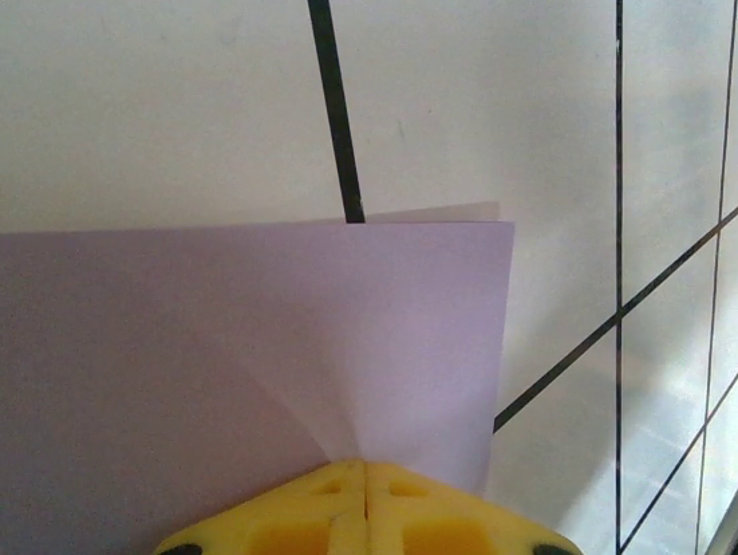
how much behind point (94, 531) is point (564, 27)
60 millimetres
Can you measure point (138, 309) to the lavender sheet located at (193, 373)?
12 millimetres
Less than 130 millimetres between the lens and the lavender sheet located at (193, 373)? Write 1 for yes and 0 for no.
1
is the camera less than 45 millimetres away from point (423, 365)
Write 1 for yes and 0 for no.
0
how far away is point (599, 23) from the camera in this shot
134 millimetres
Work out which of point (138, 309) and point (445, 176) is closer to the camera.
Point (138, 309)
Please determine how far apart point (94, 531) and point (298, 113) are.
61 millimetres
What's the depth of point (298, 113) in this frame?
76 millimetres
